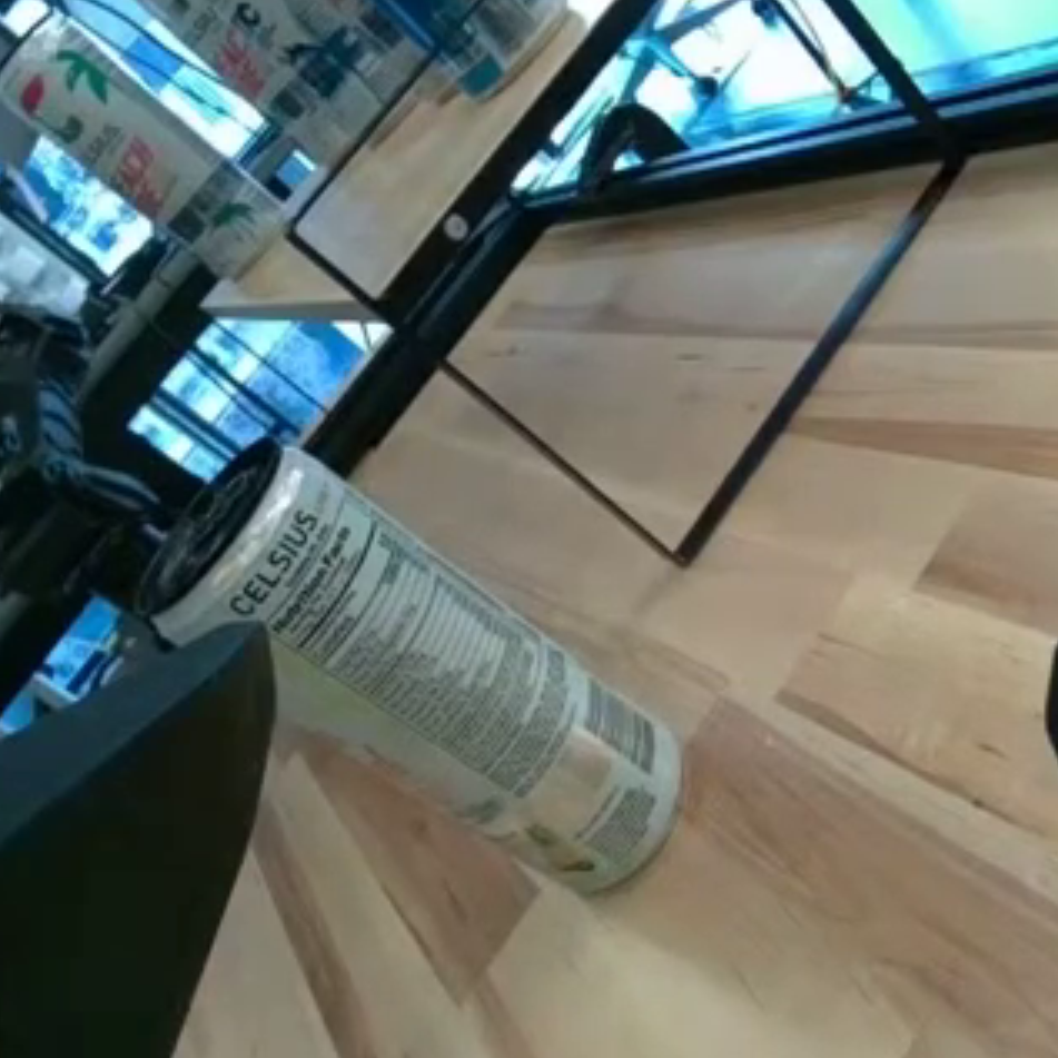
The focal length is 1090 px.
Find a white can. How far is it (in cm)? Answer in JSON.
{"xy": [71, 88], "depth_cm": 55.2}
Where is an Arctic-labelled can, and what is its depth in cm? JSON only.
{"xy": [418, 672], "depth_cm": 27.0}
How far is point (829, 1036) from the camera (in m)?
0.242
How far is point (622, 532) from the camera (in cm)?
44.2
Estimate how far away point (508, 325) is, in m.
0.711
